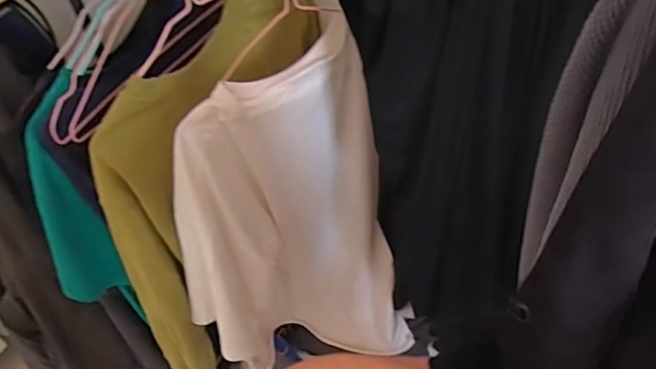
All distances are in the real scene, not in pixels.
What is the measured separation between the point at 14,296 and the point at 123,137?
0.573 meters

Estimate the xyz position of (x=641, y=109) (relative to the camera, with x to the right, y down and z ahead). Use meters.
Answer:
(0.103, -0.025, 0.169)

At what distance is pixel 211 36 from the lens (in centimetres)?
73.5

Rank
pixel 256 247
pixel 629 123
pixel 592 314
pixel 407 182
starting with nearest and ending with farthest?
pixel 629 123, pixel 592 314, pixel 407 182, pixel 256 247

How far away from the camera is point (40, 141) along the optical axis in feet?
2.255

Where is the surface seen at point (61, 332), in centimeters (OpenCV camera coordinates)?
(-56.8, 31.6, 109.0)

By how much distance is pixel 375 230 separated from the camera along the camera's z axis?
0.948m

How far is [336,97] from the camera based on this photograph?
767mm

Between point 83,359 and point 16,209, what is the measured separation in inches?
15.84

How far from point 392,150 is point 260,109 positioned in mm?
185

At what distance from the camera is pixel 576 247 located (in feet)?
0.638

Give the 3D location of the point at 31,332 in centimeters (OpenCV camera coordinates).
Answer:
(-63.0, 31.3, 108.7)

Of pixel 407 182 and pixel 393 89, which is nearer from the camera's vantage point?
pixel 393 89

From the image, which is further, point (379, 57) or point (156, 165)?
point (156, 165)

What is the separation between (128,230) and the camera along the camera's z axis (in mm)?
755

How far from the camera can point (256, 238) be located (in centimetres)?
78.9

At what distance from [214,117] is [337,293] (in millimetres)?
516

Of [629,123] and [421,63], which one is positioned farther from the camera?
[421,63]

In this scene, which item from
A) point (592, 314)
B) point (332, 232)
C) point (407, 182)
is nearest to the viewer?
point (592, 314)

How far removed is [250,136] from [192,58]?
0.473 feet

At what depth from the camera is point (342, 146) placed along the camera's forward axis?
0.846 m

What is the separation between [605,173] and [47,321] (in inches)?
45.45

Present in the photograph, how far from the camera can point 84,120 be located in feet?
2.326
